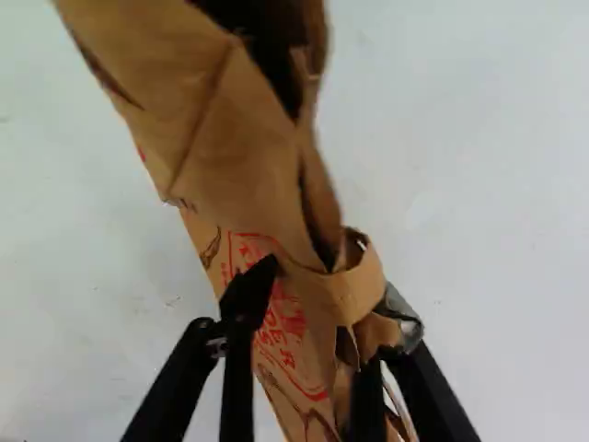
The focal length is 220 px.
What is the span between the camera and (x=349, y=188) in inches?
16.13

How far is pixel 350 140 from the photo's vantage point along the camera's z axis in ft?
1.30

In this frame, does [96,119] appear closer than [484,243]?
Yes

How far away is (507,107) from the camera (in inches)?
17.62

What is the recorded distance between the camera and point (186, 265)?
38.1 centimetres

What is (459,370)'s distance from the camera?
521 millimetres

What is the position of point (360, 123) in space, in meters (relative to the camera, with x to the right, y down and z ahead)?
(0.104, -0.191, 0.396)

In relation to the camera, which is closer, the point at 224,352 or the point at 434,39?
the point at 224,352

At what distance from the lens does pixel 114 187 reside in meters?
0.35

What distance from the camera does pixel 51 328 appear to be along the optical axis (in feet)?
1.17

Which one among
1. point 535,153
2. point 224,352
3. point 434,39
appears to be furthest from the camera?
point 535,153

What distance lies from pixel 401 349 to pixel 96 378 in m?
0.53

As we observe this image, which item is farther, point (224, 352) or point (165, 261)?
point (165, 261)

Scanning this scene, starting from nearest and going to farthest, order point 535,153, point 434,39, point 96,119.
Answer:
1. point 96,119
2. point 434,39
3. point 535,153

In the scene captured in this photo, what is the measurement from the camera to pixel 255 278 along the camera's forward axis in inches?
6.22

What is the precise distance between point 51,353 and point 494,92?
956mm

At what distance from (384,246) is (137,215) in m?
0.44

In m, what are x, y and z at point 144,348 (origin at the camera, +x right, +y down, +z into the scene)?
(-0.280, 0.210, 0.386)

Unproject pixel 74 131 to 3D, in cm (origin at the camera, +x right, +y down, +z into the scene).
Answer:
(-34.5, -15.0, 32.6)

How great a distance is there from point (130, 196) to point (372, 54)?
47.3 centimetres

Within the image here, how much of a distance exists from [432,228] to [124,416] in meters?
0.69

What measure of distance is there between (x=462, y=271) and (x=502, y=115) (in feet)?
1.10

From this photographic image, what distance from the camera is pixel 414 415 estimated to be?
0.323 ft
